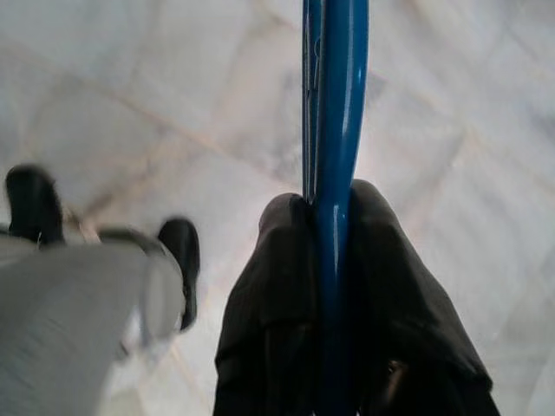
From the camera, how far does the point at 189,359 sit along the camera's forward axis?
625 mm

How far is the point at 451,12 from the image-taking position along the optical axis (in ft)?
2.117

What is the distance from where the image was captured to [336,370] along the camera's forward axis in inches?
2.50

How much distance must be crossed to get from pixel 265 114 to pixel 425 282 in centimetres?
58.1

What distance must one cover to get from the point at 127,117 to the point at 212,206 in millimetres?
209

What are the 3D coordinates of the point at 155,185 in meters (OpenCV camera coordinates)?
(-0.216, -0.028, 0.606)

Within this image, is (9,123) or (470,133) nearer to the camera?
(9,123)

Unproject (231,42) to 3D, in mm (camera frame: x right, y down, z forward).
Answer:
(-84, -274, 605)

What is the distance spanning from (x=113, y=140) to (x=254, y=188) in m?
0.254

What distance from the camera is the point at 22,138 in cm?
58.4

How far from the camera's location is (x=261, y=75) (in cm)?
61.1

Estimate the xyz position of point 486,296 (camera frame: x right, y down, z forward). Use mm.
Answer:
(406, 188, 693)

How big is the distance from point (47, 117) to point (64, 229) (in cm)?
19.0

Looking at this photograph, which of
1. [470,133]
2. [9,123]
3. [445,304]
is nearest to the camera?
[445,304]

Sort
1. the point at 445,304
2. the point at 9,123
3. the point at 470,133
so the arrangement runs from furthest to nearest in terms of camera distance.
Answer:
the point at 470,133 > the point at 9,123 > the point at 445,304

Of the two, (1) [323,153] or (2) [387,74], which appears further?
(2) [387,74]

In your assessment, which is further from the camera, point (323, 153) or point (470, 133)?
point (470, 133)

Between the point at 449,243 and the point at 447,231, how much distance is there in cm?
2.5

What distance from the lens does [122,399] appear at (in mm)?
618

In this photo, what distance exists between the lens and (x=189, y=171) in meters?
0.609

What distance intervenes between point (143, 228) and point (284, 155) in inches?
10.95

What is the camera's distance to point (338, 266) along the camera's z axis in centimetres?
6.8

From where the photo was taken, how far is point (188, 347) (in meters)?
0.624
